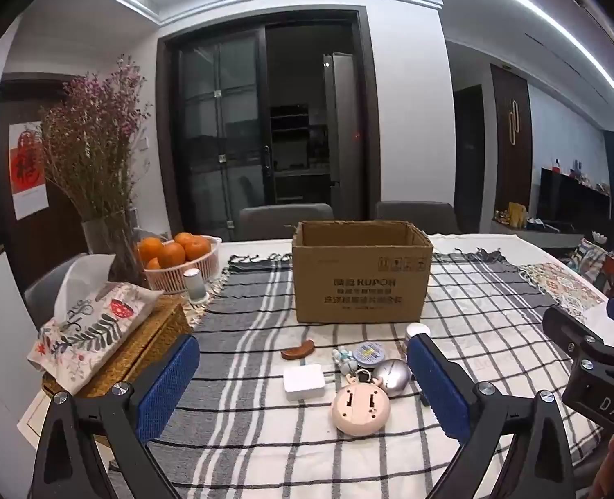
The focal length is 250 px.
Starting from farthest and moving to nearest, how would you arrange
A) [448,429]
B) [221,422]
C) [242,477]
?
[221,422], [242,477], [448,429]

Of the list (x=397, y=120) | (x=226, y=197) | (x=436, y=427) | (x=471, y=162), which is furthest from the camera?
(x=471, y=162)

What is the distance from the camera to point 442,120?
142.2 cm

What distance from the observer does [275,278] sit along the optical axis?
619 mm

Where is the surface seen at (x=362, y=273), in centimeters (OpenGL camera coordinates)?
(8.7, -3.7, -38.7)

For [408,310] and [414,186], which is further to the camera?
[414,186]

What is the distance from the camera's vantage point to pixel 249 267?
687 millimetres

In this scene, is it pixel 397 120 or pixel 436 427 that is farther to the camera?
pixel 397 120

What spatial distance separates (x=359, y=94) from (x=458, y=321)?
1.69 m

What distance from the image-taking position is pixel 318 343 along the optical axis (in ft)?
1.30

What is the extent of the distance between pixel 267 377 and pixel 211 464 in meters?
0.16

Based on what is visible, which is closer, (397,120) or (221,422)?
(221,422)

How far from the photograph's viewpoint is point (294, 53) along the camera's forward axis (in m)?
2.82

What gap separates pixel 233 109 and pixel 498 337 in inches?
73.63

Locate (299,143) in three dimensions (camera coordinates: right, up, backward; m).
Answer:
(-0.104, 1.628, -3.610)

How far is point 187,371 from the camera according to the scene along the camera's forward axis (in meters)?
0.09

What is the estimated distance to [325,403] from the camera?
28.3cm

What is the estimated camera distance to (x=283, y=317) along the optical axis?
467mm

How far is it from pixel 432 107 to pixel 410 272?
63.41 inches

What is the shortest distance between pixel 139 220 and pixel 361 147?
1830 millimetres

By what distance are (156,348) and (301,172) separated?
3435 millimetres

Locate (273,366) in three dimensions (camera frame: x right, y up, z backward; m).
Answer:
(-0.051, -0.177, -0.349)

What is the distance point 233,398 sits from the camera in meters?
0.29
